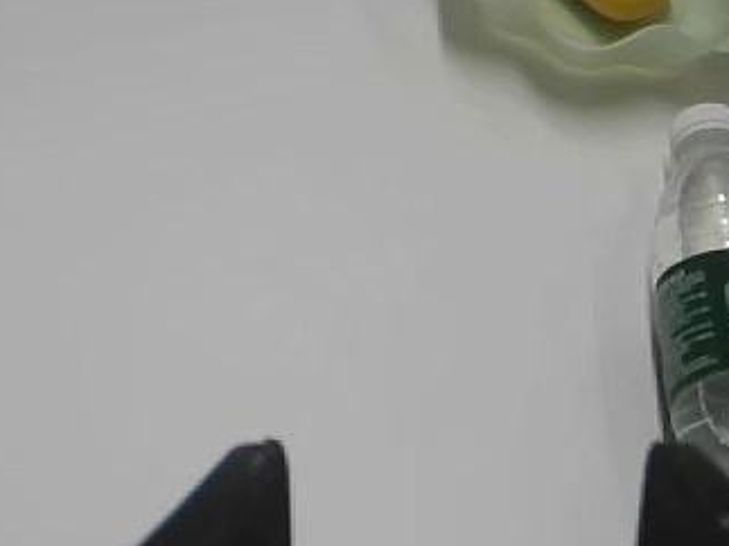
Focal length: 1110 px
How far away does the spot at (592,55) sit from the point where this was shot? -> approximately 50.9 centimeters
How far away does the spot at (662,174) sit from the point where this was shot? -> approximately 49.3 centimeters
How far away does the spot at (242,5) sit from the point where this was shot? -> approximately 56.7 centimeters
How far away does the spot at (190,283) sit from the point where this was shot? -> approximately 44.8 centimeters
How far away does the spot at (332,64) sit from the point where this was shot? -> approximately 54.0 centimeters
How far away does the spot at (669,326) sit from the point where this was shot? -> approximately 39.7 centimeters
